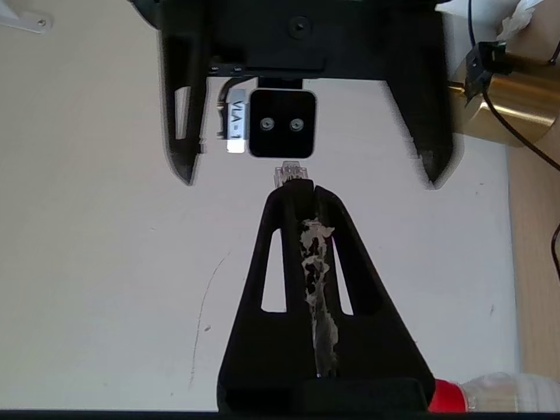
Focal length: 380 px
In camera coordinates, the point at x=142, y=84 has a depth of 51.7cm.
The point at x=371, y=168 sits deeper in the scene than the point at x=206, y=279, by 8.8cm.
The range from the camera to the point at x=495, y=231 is 52.8cm.
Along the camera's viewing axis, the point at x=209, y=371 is 41.1cm out.
